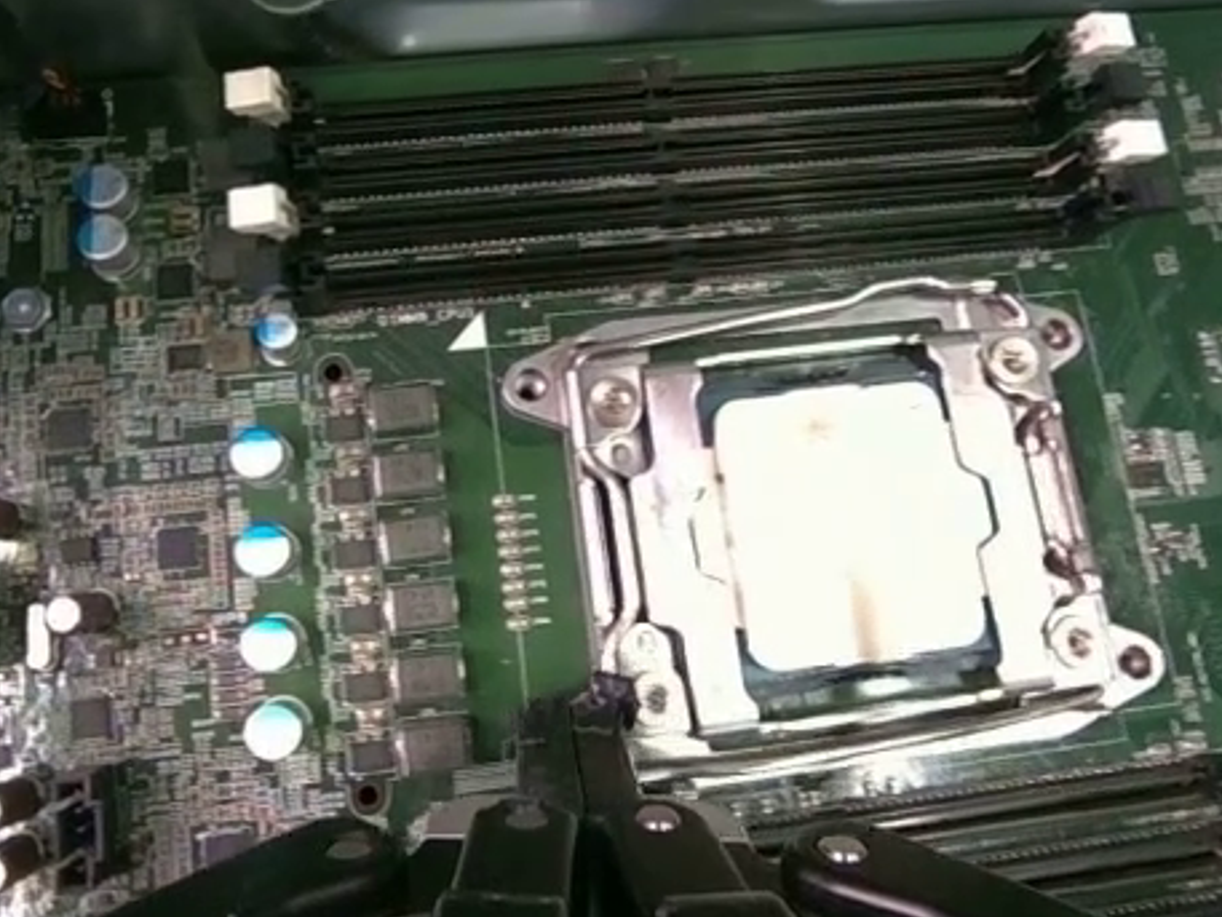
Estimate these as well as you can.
To bring the motherboard near (161, 487) to the cpu near (846, 525), should the robot move it toward the left or the right side of the image?
Answer:
Right
With the gripper camera view in mind, would the cpu near (846, 525) be wider than 0.019m? Return a boolean.
Answer:
True
